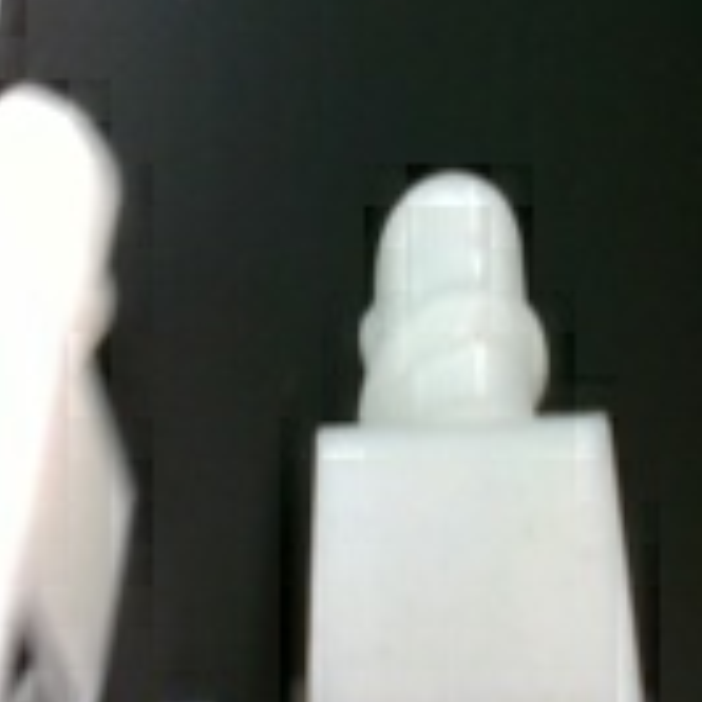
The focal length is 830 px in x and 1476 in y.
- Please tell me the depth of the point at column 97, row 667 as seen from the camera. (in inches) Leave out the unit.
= 4.8
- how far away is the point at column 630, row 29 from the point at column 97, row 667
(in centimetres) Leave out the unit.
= 11.9
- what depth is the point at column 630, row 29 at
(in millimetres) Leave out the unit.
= 165
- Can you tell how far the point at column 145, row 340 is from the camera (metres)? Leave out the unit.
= 0.144
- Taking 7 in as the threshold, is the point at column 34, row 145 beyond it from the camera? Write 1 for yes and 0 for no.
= 0
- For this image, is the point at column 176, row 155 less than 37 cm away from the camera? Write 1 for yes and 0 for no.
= 1
